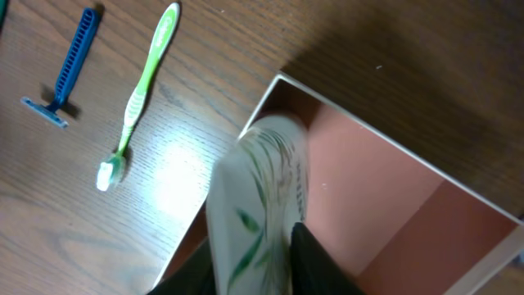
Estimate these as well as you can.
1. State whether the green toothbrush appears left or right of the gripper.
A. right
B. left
B.
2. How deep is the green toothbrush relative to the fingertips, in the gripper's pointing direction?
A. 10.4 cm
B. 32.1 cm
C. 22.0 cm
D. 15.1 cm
D.
